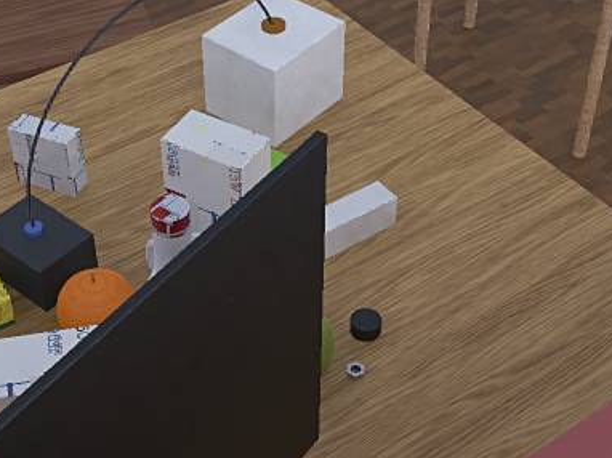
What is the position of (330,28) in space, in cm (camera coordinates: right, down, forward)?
(2.9, -23.5, 140.7)

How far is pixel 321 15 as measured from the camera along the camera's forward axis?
1.427 m

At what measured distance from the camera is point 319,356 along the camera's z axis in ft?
2.992

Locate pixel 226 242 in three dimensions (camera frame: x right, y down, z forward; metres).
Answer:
(-0.047, 0.008, 0.713)

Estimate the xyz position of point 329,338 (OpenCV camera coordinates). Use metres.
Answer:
(0.022, 0.103, 1.129)

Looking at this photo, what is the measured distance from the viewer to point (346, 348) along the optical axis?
1197 millimetres

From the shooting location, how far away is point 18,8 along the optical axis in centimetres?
223.2

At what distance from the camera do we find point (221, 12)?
5.369 feet

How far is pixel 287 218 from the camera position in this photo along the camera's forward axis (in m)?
0.769

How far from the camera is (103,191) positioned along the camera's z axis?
136.5 centimetres

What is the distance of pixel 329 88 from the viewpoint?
1461 mm

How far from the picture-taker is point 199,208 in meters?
1.217

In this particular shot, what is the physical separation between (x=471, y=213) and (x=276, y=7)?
13.58 inches
